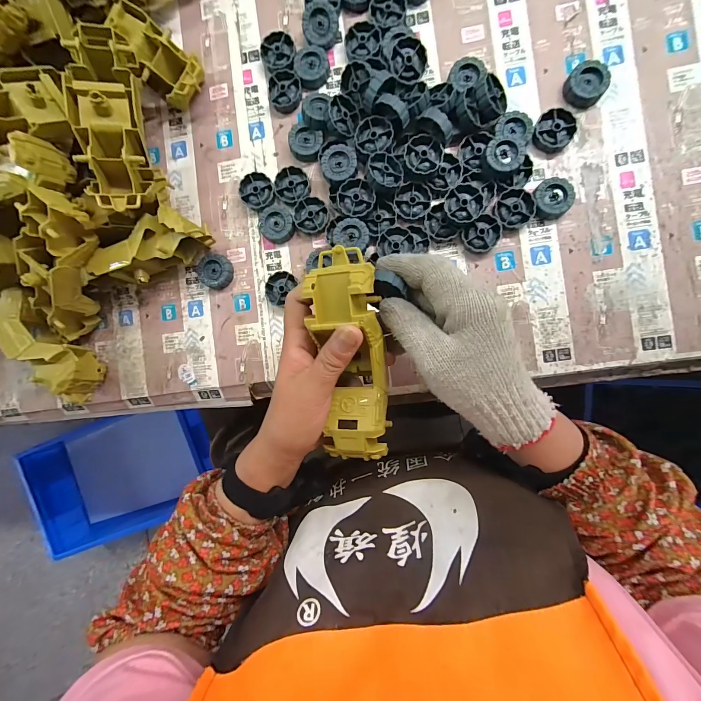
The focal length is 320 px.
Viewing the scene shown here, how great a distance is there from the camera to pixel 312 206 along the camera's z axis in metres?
0.352

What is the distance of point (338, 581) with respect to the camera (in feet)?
0.746

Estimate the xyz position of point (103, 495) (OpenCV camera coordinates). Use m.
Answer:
(-1.005, 0.588, 1.298)

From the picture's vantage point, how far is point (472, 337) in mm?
219

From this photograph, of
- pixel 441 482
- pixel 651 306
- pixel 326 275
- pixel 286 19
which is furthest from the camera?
pixel 286 19

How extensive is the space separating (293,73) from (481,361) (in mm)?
368

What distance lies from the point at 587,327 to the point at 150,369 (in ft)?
1.634

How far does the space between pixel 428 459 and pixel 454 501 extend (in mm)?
53

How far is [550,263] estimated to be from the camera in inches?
13.19

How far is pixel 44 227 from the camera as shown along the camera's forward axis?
29.5 cm

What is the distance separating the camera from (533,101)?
33.0cm

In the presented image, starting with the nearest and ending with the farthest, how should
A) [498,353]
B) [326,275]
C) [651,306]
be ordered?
[498,353], [326,275], [651,306]

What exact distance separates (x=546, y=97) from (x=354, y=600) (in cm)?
49.0

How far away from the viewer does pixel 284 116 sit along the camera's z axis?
363 millimetres

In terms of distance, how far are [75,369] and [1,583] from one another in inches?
71.27

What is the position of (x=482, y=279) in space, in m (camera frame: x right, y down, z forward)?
(0.142, -0.076, 0.343)

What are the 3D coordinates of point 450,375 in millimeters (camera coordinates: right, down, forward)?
(70, 17, 223)

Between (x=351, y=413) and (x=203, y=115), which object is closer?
(x=351, y=413)

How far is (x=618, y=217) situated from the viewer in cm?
32.7

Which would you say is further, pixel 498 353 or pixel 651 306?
pixel 651 306

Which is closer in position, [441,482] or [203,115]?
[441,482]

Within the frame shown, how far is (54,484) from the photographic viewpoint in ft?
3.969

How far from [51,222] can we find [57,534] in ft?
4.686
